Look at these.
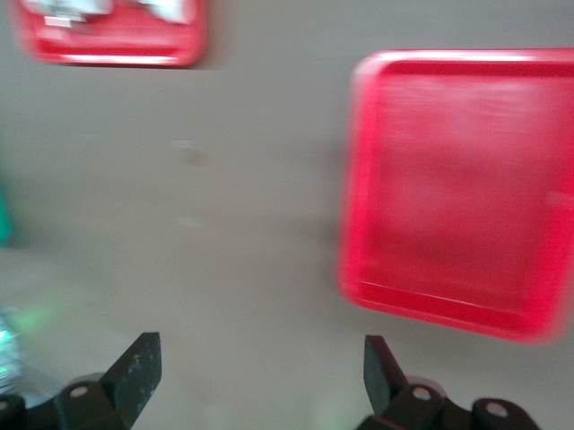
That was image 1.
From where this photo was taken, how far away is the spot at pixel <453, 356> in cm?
Somewhere near 49.9 cm.
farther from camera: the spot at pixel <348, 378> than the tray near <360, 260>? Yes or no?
yes
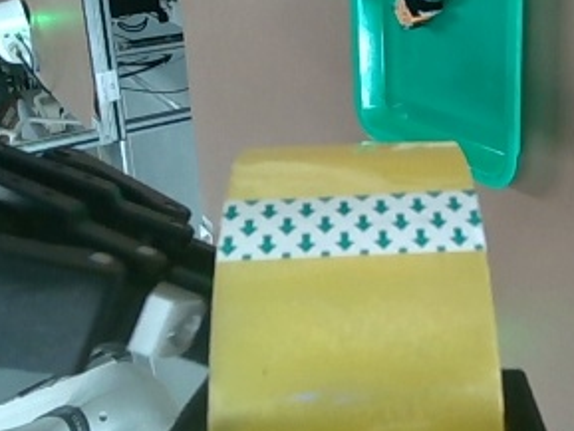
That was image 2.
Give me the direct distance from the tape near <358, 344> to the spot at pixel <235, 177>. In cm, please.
The distance is about 4.1 cm.
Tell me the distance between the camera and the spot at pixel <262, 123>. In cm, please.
I'd estimate 122.2 cm.
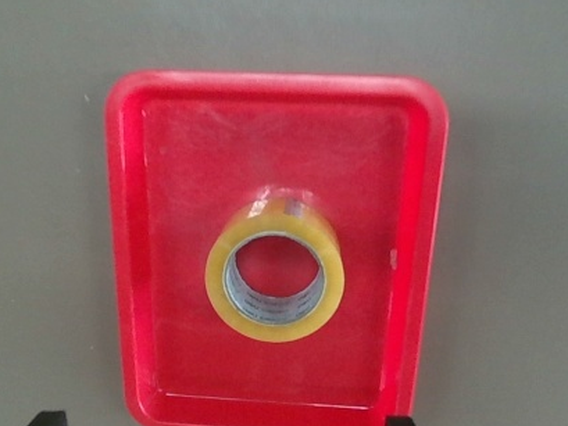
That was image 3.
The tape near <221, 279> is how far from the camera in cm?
It's roughly 43.2 cm from the lens.
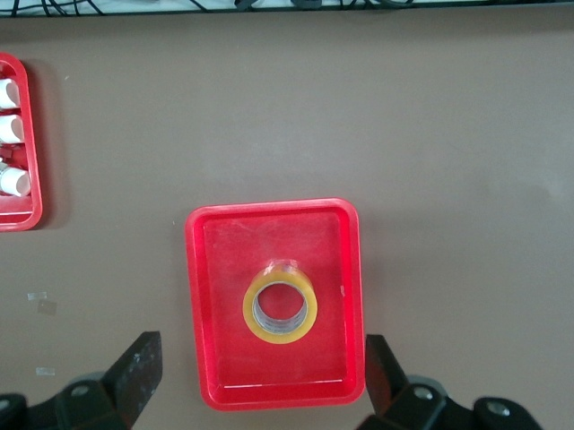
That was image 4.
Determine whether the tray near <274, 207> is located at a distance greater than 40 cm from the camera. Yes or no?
yes
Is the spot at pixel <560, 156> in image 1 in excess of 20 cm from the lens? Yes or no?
yes
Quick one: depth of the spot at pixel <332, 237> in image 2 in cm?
Approximately 13.5 cm.
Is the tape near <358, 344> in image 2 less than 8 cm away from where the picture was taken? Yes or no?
no
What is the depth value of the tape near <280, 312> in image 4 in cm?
About 57.3 cm from the camera.
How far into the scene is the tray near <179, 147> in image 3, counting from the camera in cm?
That's 45.5 cm.
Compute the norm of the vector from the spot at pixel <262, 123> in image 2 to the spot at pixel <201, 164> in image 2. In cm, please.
It comes to 31.7 cm.
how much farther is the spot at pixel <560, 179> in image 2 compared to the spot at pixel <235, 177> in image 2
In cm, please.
Estimated 53.4 cm.
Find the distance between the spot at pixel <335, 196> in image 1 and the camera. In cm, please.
It's roughly 48.9 cm from the lens.
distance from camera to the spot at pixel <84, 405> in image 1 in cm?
Around 9.9 cm.
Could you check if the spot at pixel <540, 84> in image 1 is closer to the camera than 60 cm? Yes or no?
yes
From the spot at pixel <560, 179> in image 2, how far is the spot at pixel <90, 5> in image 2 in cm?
Just about 156.8 cm.
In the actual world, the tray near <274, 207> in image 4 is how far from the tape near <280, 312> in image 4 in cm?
Somewhere around 17.6 cm.
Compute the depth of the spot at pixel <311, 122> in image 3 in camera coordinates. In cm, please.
It's 44.4 cm away.
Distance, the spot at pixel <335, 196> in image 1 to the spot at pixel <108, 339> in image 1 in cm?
Looks like 64.7 cm.
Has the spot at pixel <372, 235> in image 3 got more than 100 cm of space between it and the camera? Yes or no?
no
